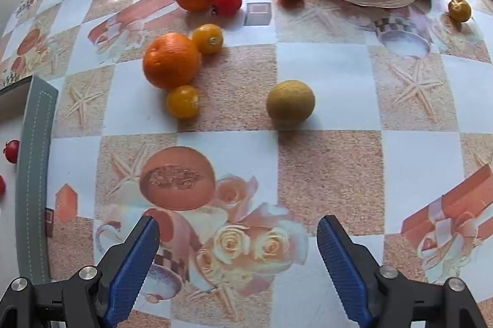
Looking at this photo, what's the depth of the red tomato at (227, 1)?
Its depth is about 6.5 in.
Quick check: width of the tan round fruit at (290, 100)?
Roughly 1.1 in.
What's the range from the camera to the tan round fruit at (290, 100)?
Roughly 5.3 in.
